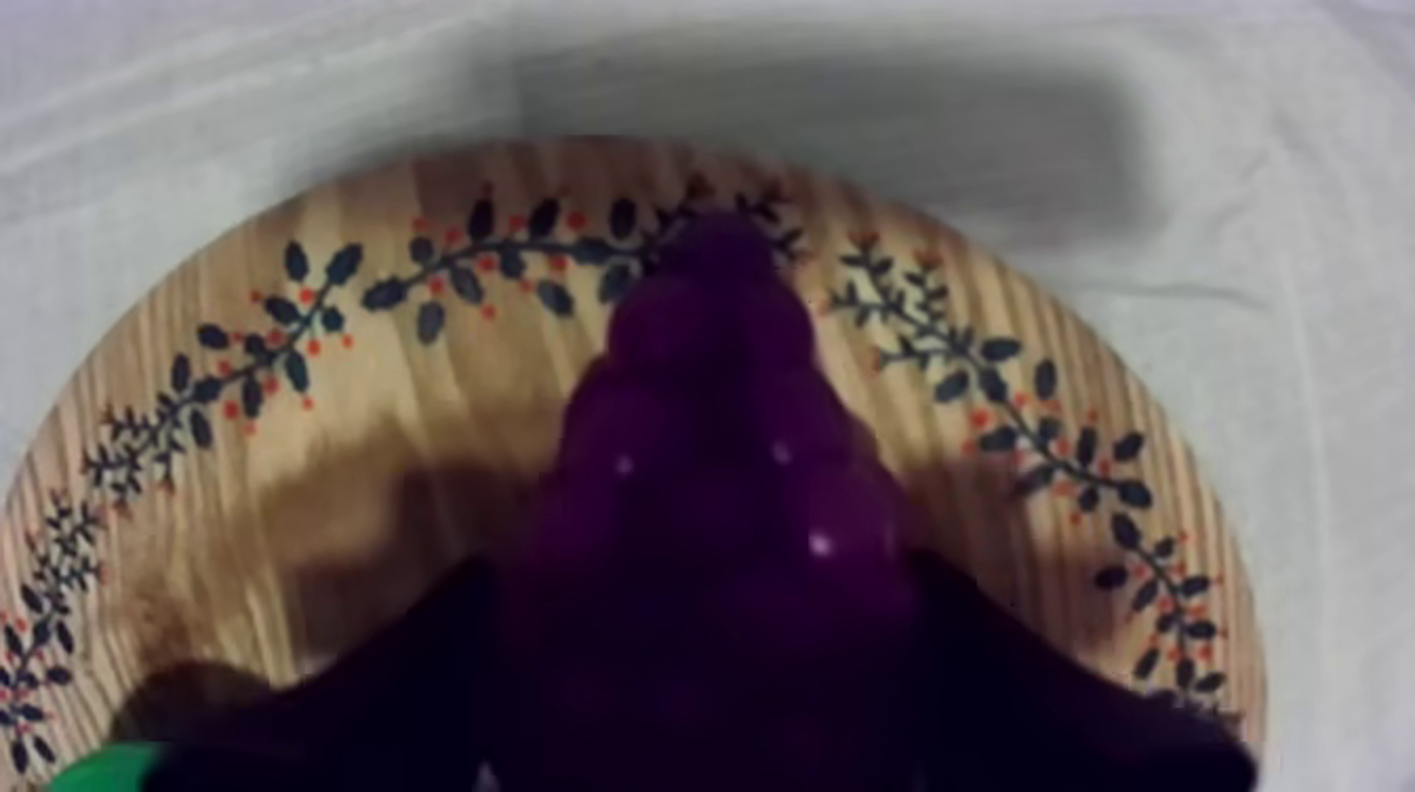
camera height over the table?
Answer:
14.3 centimeters.
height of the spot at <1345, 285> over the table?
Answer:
0.0 centimeters.
